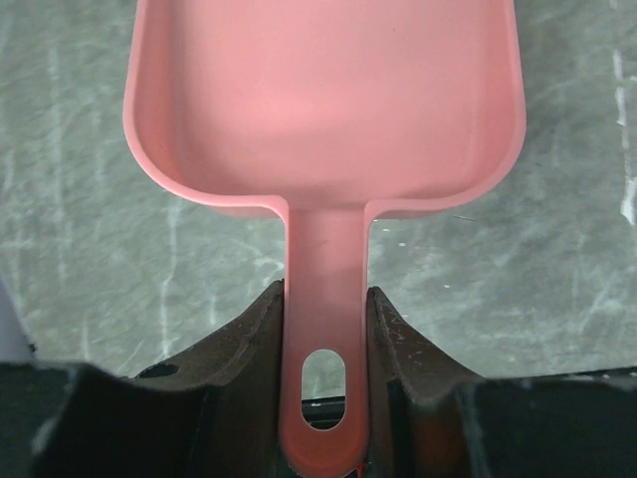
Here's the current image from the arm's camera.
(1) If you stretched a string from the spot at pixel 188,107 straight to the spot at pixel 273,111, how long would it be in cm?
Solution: 3.2 cm
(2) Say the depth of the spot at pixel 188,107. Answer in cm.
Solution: 17.0 cm
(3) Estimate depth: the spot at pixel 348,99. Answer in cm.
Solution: 16.8 cm
